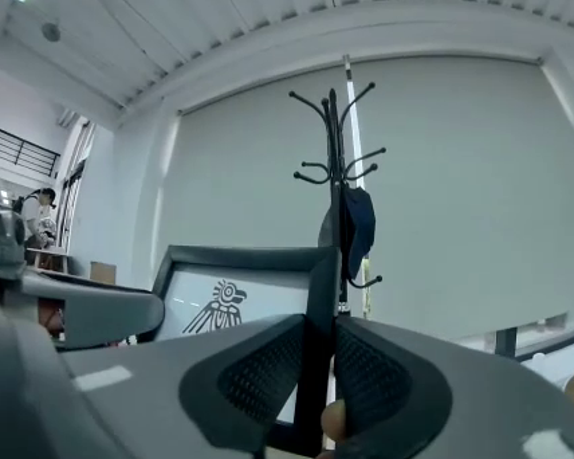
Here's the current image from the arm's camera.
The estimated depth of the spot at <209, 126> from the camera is 164 cm.
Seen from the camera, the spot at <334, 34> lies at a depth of 104 cm.
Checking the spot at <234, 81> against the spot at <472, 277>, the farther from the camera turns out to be the spot at <234, 81>.
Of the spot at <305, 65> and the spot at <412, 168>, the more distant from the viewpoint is the spot at <305, 65>.
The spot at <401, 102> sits 99 cm from the camera.
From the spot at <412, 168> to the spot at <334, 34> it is 113 cm.
